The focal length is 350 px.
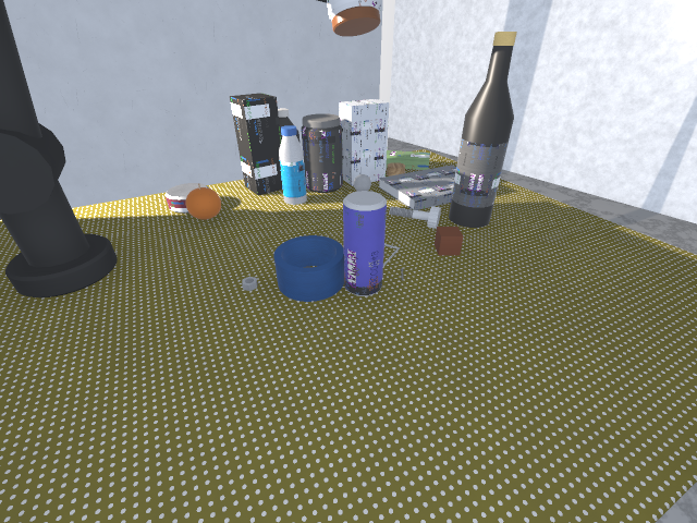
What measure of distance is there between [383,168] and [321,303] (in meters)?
0.482

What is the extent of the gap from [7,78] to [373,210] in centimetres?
42.8

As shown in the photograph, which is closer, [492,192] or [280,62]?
[492,192]

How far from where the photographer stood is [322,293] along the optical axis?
0.467 metres

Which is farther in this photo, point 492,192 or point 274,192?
point 274,192

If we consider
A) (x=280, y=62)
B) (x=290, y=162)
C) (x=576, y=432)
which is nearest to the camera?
(x=576, y=432)

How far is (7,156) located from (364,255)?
42.2 cm

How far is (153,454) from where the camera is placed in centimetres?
29.9

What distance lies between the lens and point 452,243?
55.2 centimetres

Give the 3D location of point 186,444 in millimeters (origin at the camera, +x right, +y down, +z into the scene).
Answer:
(-142, 160, 307)

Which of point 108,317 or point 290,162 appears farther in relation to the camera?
point 290,162

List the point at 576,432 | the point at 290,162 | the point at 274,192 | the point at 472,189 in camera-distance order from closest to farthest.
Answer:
1. the point at 576,432
2. the point at 472,189
3. the point at 290,162
4. the point at 274,192

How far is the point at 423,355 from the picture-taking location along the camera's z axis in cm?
38.9

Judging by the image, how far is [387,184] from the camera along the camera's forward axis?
0.781 m

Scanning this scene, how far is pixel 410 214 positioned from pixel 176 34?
2.584ft

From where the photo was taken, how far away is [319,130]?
71.3 cm

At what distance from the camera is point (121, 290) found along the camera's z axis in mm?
493

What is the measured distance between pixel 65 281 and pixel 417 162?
764 millimetres

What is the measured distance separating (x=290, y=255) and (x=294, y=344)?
0.499 ft

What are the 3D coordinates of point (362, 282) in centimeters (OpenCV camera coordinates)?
(1.8, 2.8, 46.0)

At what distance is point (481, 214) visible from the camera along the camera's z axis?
24.77 inches

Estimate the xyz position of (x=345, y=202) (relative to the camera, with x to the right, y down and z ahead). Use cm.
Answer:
(-0.3, -7.1, 41.8)

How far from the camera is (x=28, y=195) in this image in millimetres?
421
